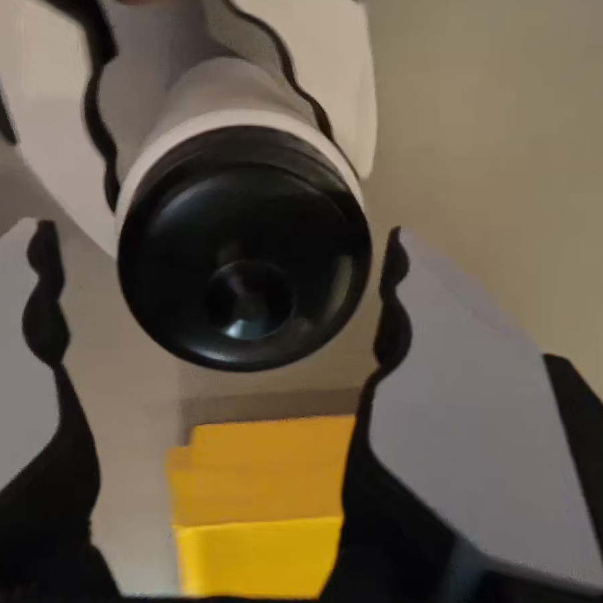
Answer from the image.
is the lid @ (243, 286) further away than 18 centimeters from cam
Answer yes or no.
No.
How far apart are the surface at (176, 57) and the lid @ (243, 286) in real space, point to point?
About 22.4 centimeters.
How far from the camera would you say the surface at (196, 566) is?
About 43.3 centimeters.
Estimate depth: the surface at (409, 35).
About 30.5 centimeters.
